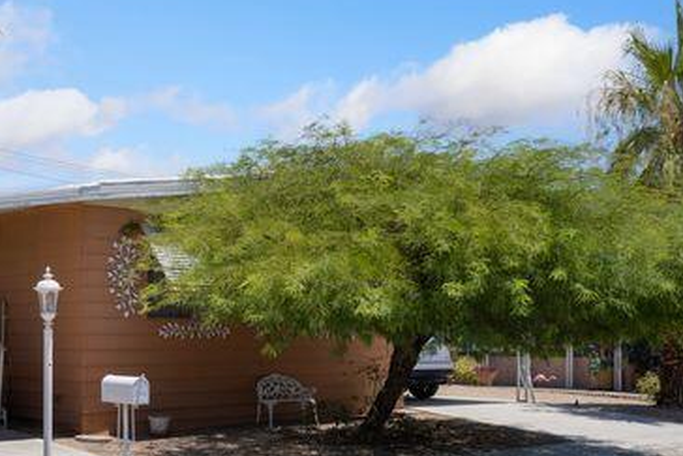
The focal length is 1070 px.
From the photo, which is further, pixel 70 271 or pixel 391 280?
pixel 70 271

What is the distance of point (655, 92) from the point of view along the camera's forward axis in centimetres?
1904

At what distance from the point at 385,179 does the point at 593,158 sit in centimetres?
259

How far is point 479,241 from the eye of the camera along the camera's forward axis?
11069 millimetres

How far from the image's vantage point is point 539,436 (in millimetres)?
16062

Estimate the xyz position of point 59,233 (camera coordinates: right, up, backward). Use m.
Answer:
(-3.90, -0.08, -14.65)

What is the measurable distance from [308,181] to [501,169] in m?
2.24

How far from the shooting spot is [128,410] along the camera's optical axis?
10127mm

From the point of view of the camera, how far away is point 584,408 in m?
20.6

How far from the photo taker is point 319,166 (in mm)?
12989

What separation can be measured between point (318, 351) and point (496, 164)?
607cm

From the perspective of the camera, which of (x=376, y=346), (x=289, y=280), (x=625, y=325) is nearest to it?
(x=289, y=280)

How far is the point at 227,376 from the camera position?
1614cm

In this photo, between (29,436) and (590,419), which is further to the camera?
(590,419)

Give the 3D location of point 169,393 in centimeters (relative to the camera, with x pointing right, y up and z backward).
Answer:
(-249, -239, -1532)

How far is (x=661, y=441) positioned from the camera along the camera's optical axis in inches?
642

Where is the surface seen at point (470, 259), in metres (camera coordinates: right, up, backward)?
(1.32, -0.33, -11.10)

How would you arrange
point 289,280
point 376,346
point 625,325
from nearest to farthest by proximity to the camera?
point 289,280 → point 625,325 → point 376,346

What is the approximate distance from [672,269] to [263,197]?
15.8 ft

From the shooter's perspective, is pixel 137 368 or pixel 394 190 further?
pixel 137 368

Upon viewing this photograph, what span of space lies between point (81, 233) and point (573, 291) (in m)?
6.62

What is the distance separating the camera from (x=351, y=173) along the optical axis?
1265cm

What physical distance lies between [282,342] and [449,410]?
19.2 ft
